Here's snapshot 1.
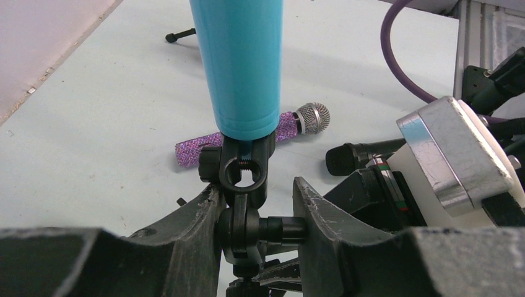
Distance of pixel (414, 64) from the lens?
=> 50.7 centimetres
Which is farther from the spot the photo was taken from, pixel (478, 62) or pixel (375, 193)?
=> pixel (478, 62)
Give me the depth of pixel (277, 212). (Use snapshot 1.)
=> 37.9 centimetres
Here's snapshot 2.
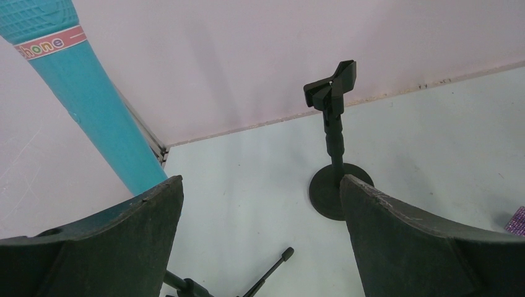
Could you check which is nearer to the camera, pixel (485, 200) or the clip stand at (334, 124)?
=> the clip stand at (334, 124)
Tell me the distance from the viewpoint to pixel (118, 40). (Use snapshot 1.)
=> 52.9 centimetres
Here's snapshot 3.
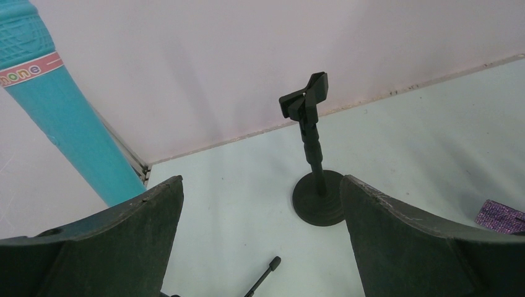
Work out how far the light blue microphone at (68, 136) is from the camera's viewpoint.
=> 17.8 centimetres
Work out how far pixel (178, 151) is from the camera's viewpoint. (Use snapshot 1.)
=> 38.1 centimetres
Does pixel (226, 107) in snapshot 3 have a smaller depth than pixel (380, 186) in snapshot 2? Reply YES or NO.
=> NO
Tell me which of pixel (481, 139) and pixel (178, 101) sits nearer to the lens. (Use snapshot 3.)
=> pixel (481, 139)
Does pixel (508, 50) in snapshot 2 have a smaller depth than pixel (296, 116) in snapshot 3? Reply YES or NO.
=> NO
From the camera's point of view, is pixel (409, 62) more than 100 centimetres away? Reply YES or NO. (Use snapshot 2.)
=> NO
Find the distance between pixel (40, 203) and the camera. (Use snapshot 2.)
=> 40.4 centimetres
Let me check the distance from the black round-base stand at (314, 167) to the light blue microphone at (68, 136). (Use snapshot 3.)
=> 31.3 centimetres
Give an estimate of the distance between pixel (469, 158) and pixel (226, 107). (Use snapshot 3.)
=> 48.1 centimetres
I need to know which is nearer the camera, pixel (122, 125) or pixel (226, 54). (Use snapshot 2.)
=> pixel (122, 125)
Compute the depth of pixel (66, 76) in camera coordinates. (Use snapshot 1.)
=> 48.6 centimetres
